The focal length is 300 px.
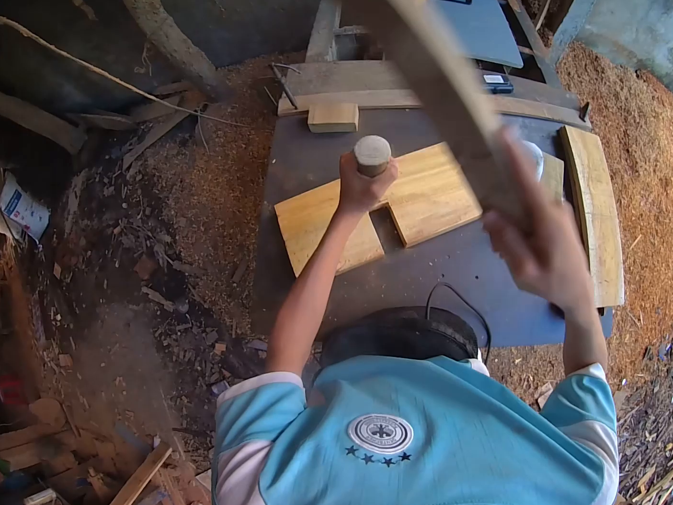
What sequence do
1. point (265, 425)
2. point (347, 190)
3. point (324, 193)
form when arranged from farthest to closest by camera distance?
1. point (324, 193)
2. point (347, 190)
3. point (265, 425)

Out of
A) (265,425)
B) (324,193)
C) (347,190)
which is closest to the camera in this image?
(265,425)

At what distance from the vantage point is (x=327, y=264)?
38.2 cm

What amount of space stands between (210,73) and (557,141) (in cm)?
142.7

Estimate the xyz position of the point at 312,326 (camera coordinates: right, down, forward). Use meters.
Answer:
(-0.032, 0.096, 0.373)

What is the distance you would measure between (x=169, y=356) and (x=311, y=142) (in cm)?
138.0

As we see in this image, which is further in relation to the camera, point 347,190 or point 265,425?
point 347,190

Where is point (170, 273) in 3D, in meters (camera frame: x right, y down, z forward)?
(-0.876, 0.110, 1.372)

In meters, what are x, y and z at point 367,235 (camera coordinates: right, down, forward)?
(0.054, -0.029, 0.509)

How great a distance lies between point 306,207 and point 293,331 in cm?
25.0

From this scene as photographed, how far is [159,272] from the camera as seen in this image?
1383 millimetres

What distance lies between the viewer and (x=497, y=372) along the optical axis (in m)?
1.122

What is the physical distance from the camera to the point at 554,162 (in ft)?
1.543

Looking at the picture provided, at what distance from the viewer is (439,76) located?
136mm

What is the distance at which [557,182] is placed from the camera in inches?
18.20

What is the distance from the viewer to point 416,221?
0.501 meters

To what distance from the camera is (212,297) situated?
1324 mm

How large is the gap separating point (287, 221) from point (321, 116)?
0.230 m

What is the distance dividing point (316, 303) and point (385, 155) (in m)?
0.201

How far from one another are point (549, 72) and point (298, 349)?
3.098ft

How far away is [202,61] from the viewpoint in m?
1.063
